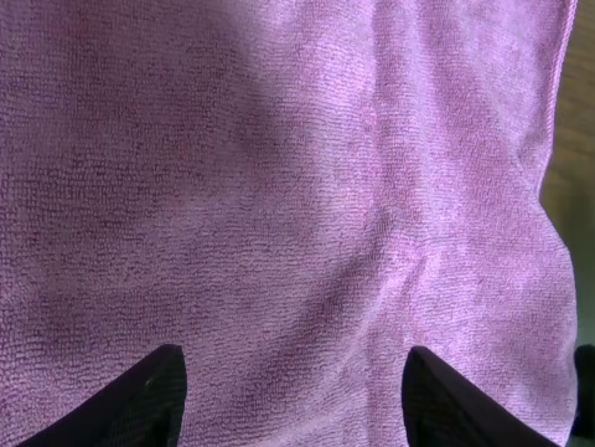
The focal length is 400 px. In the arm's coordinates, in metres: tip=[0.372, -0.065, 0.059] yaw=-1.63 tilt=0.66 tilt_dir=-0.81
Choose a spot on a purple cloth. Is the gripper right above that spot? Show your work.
Purple cloth: at (258, 163)
Where the gripper would land: (204, 311)
Gap right in the picture ≈ 0.021 m
Gap up in the picture ≈ 0.059 m
Picture right, in the arm's axes = (cos(yaw), sin(yaw)) = (cos(-1.63), sin(-1.63)) = (-0.059, -0.998)
Picture up, in the arm's axes = (-sin(yaw), cos(yaw)) = (0.998, -0.059)
Move = gap right · picture right + gap up · picture up = 0.021 · (-0.059, -0.998) + 0.059 · (0.998, -0.059) = (0.058, -0.024) m
Goal = tip + move = (0.372, -0.065) + (0.058, -0.024) = (0.430, -0.089) m
Distance to move = √(0.058² + (-0.024)²) = 0.063 m
Lined up (within 0.02 m)? 0.063 ≥ 0.02, so no
